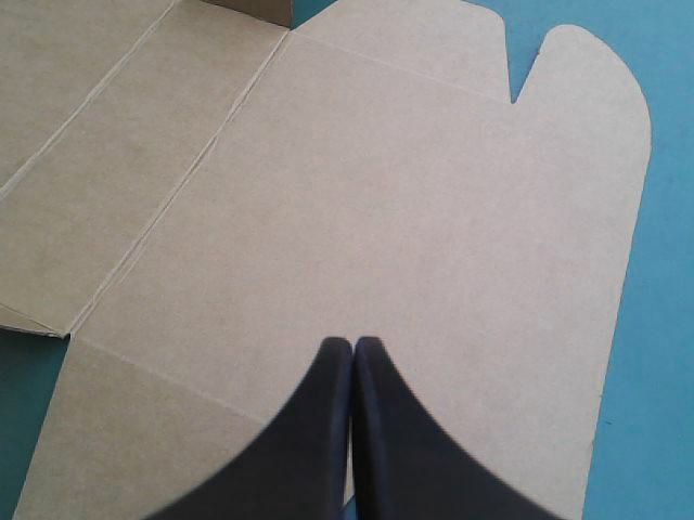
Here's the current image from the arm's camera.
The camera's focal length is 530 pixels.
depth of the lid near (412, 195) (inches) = 14.2
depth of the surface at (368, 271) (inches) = 13.1
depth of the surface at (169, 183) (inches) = 14.0
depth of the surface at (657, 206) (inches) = 14.3
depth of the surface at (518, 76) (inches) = 16.4
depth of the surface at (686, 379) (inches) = 12.1
